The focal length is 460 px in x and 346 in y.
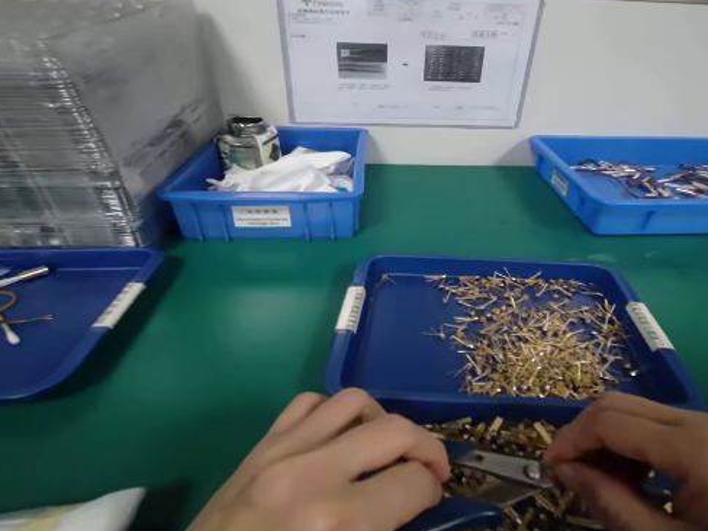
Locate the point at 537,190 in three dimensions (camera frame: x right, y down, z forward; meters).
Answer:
(0.241, -0.127, 0.570)

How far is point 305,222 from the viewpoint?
0.45 metres

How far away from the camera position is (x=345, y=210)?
0.43 m

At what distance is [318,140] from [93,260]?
0.32 metres

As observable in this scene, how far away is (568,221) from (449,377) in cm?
29.5

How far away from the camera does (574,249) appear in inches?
17.30

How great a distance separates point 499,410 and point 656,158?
588 millimetres

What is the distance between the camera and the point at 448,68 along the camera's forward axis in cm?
51.4

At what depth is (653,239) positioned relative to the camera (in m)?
0.44

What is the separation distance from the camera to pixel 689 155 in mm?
613

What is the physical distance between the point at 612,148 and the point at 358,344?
544 millimetres

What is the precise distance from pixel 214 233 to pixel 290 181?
94mm

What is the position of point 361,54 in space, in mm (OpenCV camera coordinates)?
(3, -340, 506)

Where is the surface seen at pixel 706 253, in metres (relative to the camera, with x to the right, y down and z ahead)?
(0.348, -0.010, 0.421)

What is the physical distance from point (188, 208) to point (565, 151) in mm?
494

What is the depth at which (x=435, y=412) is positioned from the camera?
28.2 cm

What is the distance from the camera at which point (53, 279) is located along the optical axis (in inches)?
16.42

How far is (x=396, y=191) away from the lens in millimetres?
566
